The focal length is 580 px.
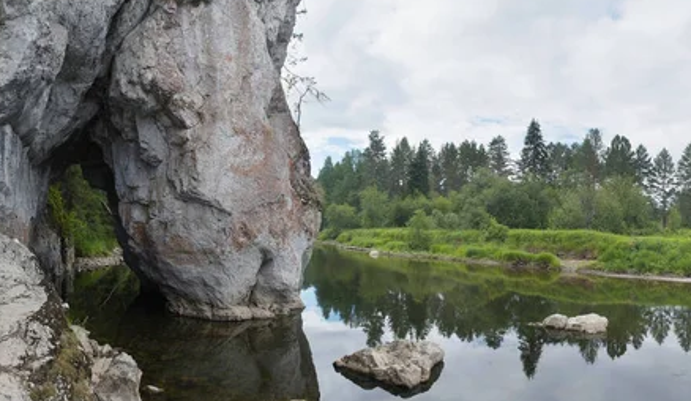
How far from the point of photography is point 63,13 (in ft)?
41.0

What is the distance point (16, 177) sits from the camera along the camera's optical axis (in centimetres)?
1334

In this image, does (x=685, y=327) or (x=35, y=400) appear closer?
(x=35, y=400)

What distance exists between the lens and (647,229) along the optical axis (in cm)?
5735

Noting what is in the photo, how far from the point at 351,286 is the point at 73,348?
26.2m

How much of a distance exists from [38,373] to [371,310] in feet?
62.7

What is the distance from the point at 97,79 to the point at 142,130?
6.72 feet

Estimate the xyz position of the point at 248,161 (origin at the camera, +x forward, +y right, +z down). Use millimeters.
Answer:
(20252, -3345, -1334)

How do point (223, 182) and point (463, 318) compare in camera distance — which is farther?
point (463, 318)

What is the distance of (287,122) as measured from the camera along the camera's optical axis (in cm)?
2339

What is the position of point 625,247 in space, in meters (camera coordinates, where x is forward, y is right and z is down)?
(44.35, 21.49, 3.57)

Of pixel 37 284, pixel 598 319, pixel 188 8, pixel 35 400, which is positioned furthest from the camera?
pixel 598 319

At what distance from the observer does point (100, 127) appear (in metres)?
20.8

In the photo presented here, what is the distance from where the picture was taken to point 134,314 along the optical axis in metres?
21.5

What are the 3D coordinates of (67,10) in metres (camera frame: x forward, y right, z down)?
(12.64, -5.95, -4.07)

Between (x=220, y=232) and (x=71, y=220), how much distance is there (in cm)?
1296

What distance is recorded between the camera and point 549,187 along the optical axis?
225 ft

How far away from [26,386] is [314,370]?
9.27 m

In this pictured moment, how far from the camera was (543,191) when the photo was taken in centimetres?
6270

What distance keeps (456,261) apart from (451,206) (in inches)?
755

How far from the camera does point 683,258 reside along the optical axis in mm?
40856

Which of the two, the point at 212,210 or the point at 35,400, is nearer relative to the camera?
the point at 35,400

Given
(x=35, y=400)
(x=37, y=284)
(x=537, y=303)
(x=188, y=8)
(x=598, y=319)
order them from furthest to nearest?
(x=537, y=303) > (x=598, y=319) > (x=188, y=8) > (x=37, y=284) > (x=35, y=400)
